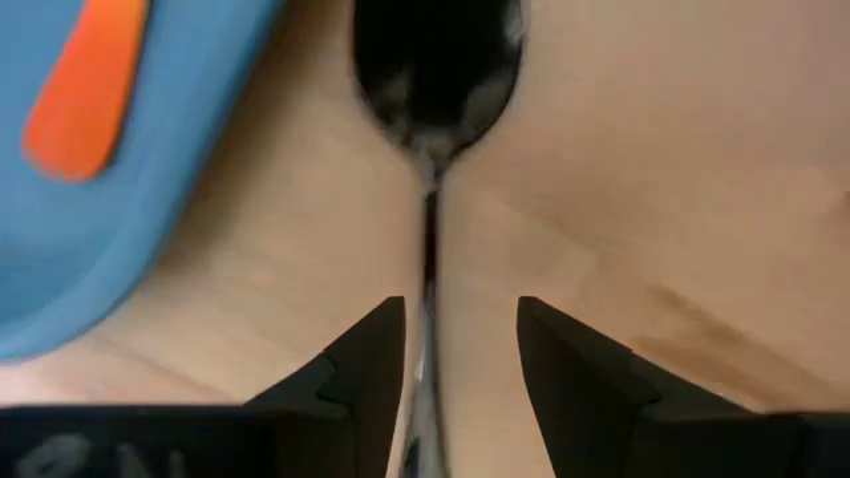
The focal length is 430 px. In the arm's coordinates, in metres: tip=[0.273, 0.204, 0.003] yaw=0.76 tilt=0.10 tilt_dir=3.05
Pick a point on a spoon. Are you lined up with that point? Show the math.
Spoon: pixel (438, 47)
Where the gripper would land: (465, 291)
Gap right in the image ≈ -0.007 m
Gap up in the image ≈ 0.063 m
Image right, in the arm's axes = (cos(yaw), sin(yaw)) = (cos(0.76), sin(0.76)) = (0.725, 0.689)
Image up, in the arm's axes = (-sin(yaw), cos(yaw)) = (-0.689, 0.725)
Move = gap right · image right + gap up · image up = -0.007 · (0.725, 0.689) + 0.063 · (-0.689, 0.725) = (-0.048, 0.041) m
New position = tip + move = (0.273, 0.204) + (-0.048, 0.041) = (0.225, 0.245) m
Length of the move = √((-0.048)² + 0.041²) = 0.063 m
Lined up (within 0.02 m)? 0.063 ≥ 0.02, so no
